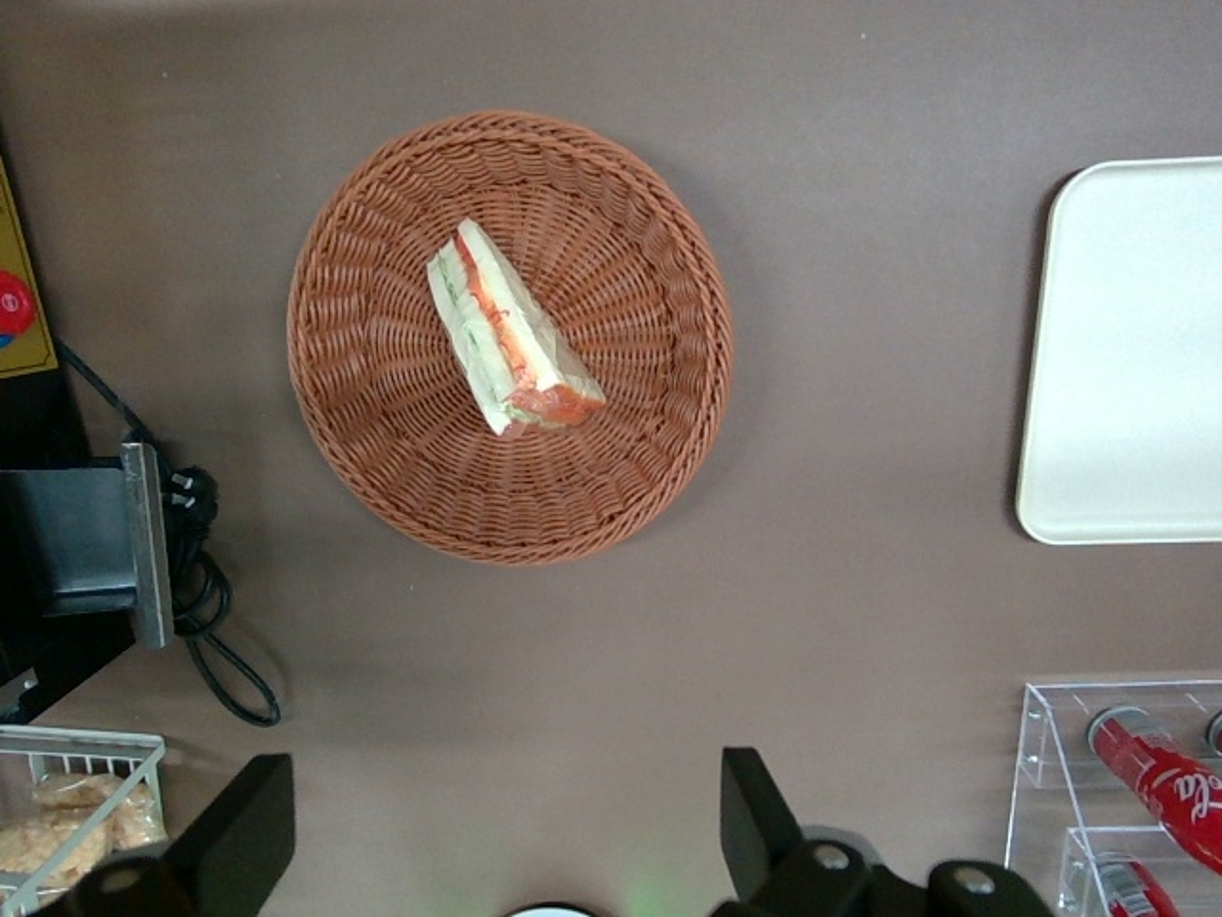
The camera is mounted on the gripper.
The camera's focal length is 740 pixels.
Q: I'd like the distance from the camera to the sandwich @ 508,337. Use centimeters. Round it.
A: 43 cm.
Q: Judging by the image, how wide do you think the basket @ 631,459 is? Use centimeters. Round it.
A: It's about 29 cm across.
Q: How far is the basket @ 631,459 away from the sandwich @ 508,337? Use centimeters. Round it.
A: Just about 14 cm.
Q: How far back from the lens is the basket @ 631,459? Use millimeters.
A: Maybe 537 mm.
